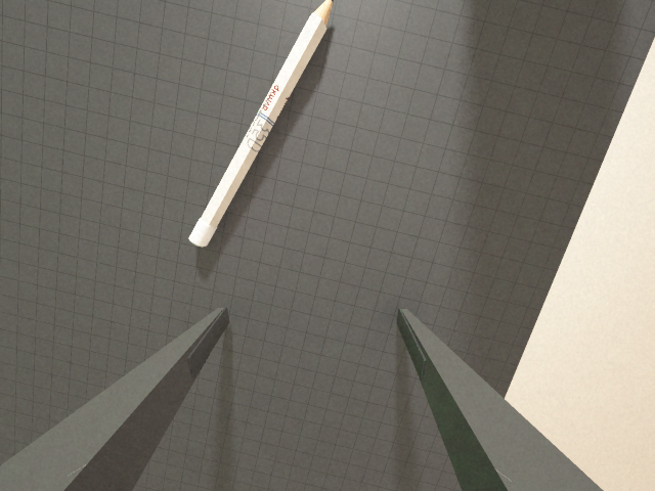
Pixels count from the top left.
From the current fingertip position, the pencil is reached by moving 0.025 metres to the left, 0.107 metres up and 0.013 metres forward.
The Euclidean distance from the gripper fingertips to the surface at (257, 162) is 0.096 metres.
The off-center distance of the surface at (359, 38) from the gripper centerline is 0.026 metres to the right.
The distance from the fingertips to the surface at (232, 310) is 0.052 metres.
